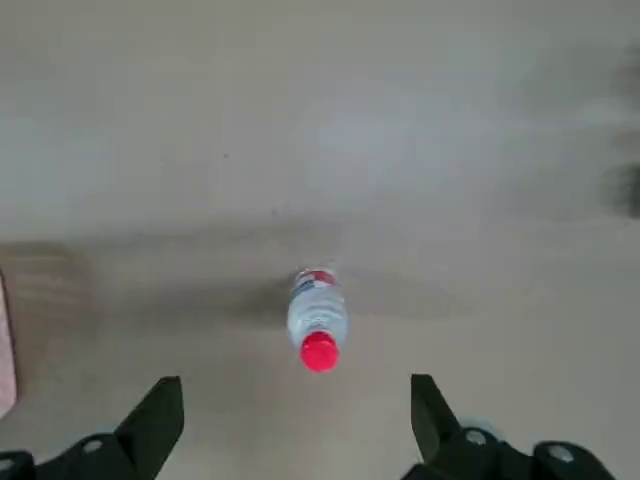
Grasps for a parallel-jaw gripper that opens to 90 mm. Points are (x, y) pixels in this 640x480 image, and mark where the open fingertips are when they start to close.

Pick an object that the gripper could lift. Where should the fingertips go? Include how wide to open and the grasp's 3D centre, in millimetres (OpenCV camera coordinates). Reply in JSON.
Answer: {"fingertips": [[284, 339], [348, 337]], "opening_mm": 63, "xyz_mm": [-5, 95, 379]}

